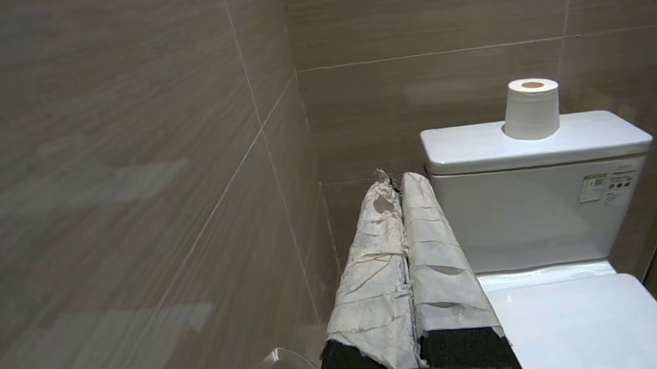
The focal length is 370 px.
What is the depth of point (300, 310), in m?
0.654
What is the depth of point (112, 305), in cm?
22.5
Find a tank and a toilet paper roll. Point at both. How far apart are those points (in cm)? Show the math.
Tank: at (534, 194), depth ~ 73.2 cm
Toilet paper roll: at (532, 103), depth ~ 69.8 cm
Gap across the image ~ 17.3 cm
Depth gap = 73.2 - 69.8 = 3.4 cm
Total distance = sqrt(gap across the image**2 + depth gap**2) = sqrt(17.3**2 + 3.4**2) = 17.6 cm
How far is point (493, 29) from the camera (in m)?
0.795
